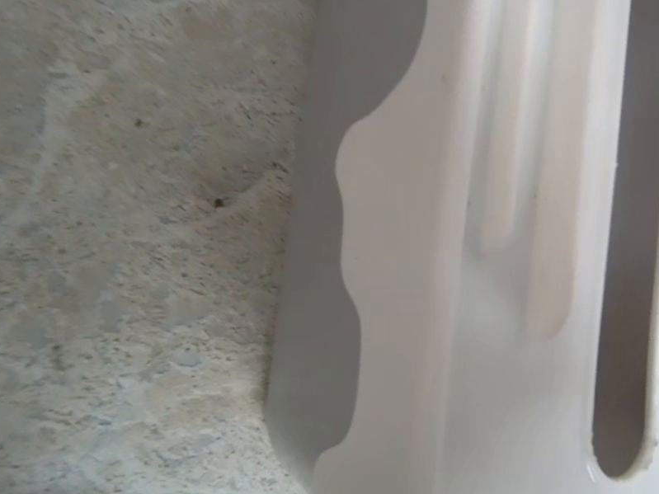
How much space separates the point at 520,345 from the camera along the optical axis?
0.321 ft

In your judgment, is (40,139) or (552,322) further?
(40,139)

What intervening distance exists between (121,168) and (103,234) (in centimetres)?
1.6

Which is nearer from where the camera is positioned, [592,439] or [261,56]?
[592,439]

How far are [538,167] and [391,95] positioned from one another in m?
0.034

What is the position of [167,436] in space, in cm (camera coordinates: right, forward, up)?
(-3.9, 15.9, -4.6)

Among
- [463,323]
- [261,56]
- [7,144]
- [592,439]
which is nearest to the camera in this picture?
[463,323]

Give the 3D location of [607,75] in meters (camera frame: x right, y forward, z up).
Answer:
(0.057, 0.104, 0.033)

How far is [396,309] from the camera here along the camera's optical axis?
0.329 feet

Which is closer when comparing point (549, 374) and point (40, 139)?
point (549, 374)

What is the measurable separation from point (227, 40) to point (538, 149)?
0.326ft

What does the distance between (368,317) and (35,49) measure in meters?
0.101

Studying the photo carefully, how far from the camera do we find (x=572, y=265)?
3.98 inches

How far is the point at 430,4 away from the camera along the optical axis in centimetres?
10.4

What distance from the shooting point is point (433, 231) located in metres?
0.094

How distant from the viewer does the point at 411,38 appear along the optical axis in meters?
0.109

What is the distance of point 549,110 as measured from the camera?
0.100 m

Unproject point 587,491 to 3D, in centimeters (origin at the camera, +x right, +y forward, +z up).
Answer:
(5.3, 10.6, -4.7)

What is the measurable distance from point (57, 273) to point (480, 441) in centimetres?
10.7

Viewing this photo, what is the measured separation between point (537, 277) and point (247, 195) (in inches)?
3.64

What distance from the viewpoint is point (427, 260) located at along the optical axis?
9.4 cm

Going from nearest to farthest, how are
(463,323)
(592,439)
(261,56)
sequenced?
(463,323) → (592,439) → (261,56)

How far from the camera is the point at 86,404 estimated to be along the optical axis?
0.152 metres
